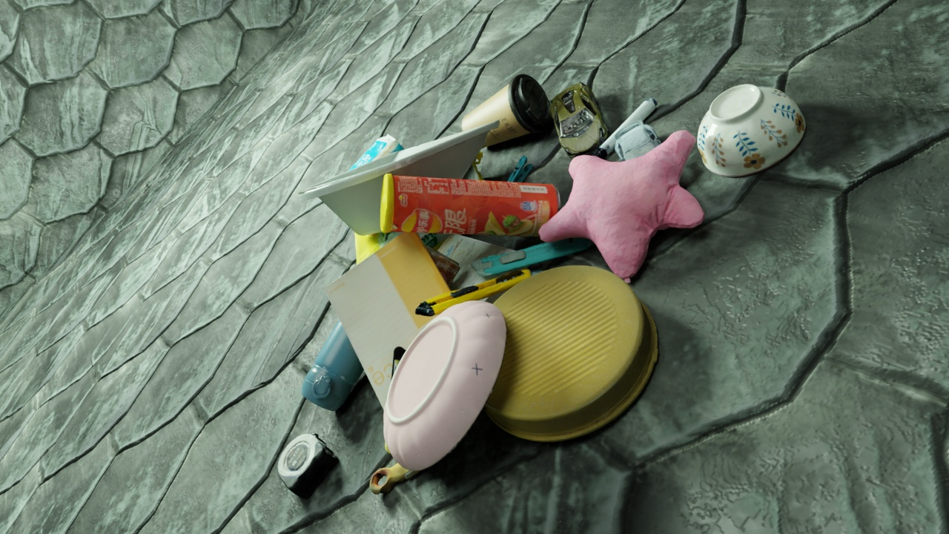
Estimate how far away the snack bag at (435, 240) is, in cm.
102.7
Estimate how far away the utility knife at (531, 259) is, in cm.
82.9
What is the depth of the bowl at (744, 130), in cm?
75.6
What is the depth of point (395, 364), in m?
0.786
